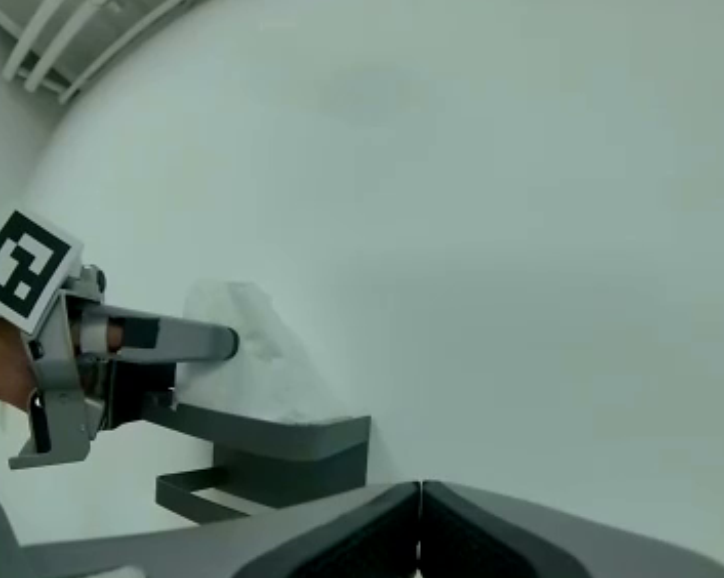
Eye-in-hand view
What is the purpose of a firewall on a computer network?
A firewall monitors network traffic and blocks connections that its rules do not permit.
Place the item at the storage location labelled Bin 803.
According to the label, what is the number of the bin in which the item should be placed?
Bin 803
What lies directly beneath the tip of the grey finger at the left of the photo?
A pale, translucent-looking piece of material
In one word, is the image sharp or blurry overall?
Blurry
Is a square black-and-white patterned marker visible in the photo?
Yes, it is.
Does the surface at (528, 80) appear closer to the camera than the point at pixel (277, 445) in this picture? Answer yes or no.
No.
